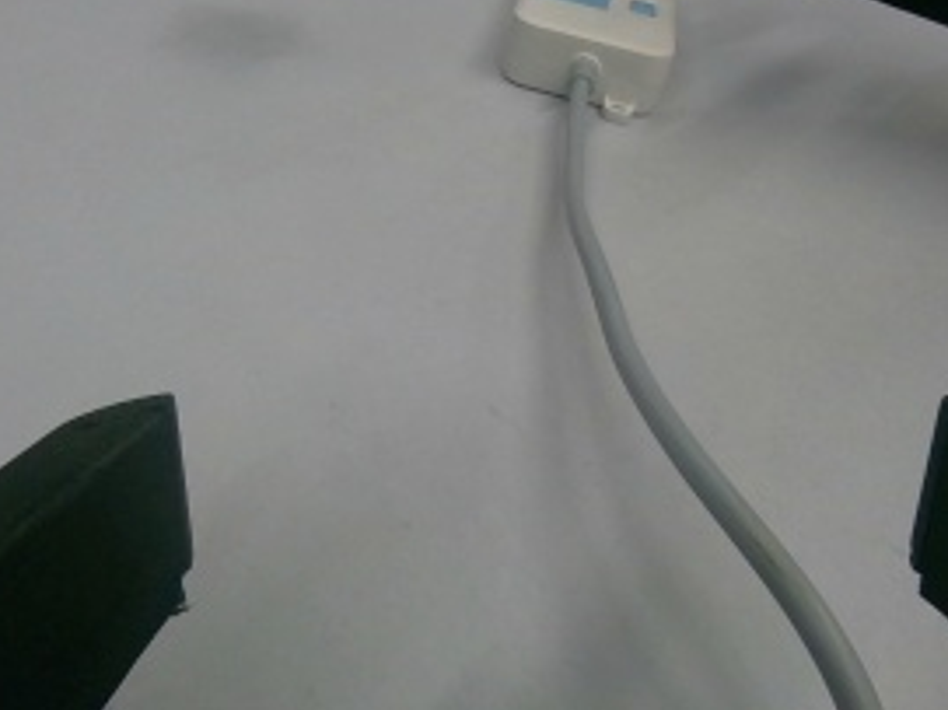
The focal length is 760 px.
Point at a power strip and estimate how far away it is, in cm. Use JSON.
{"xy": [596, 12], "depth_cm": 33.3}
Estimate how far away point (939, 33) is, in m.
0.479
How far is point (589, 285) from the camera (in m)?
0.238
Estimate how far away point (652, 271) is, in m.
0.260
